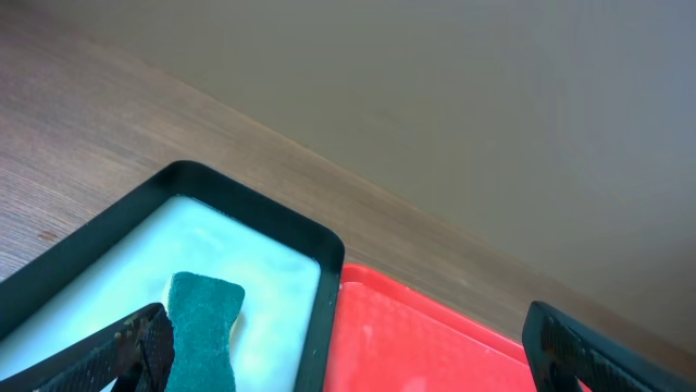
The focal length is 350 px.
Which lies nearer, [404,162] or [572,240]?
[404,162]

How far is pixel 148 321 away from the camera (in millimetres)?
85

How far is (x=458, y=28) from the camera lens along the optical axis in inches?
20.41

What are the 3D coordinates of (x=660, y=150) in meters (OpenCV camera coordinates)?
(0.513, -0.076, 0.574)

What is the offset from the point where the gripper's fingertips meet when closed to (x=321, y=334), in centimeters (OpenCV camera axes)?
(-2.0, 7.3, 17.8)

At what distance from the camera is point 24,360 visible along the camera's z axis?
19.2 cm

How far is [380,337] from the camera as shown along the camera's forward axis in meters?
0.341

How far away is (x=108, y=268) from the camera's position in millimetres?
256

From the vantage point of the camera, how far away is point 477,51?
0.531 meters

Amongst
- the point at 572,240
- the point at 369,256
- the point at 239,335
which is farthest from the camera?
the point at 572,240

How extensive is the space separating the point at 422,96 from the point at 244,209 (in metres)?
0.353

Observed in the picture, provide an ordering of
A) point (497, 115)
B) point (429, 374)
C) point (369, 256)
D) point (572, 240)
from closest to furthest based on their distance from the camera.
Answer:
point (429, 374), point (369, 256), point (497, 115), point (572, 240)

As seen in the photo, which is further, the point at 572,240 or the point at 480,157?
the point at 572,240

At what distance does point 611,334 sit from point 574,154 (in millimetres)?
344

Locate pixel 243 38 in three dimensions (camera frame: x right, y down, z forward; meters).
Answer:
(-0.166, -0.248, 0.549)

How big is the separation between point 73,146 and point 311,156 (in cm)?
33.3

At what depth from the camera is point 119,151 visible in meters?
0.368

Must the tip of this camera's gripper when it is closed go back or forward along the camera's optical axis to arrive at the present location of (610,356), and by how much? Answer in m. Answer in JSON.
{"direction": "back", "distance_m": 0.029}

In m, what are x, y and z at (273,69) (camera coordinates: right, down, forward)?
(-0.122, -0.206, 0.568)

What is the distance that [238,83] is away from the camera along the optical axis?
0.583m

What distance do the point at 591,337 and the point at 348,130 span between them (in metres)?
0.554

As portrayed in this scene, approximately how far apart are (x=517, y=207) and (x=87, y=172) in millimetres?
640

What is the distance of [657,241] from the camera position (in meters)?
0.655

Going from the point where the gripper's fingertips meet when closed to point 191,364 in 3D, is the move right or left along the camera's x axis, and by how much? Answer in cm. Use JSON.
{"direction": "left", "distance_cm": 9.4}

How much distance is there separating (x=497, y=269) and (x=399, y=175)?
236 mm

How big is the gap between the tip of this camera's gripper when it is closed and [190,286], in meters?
0.189

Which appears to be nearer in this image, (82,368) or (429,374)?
(82,368)
